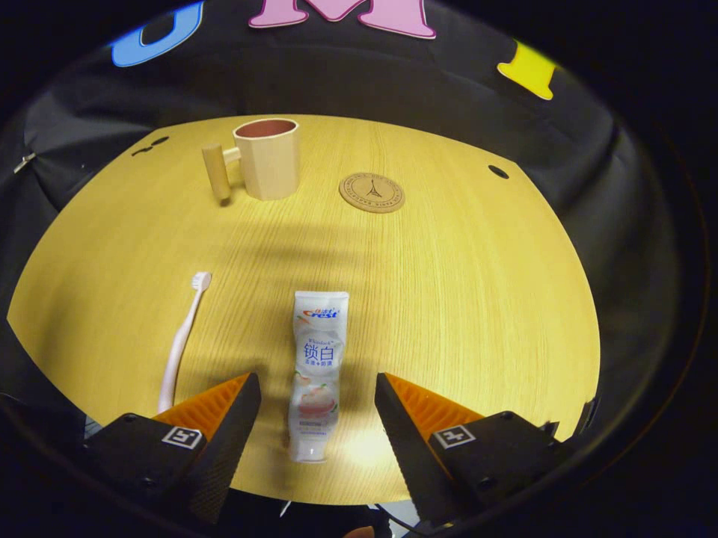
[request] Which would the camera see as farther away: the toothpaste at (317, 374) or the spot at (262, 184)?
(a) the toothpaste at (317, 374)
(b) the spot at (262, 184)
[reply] b
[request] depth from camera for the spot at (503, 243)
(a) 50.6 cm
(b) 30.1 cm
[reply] b
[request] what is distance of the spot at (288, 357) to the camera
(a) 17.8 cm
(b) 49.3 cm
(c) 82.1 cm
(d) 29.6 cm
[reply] a
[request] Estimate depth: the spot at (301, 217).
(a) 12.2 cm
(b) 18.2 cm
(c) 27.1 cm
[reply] c
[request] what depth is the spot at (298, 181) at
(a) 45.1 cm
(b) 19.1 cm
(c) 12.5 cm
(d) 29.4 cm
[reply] d
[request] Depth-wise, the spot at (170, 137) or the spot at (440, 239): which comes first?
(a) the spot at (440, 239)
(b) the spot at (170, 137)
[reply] a
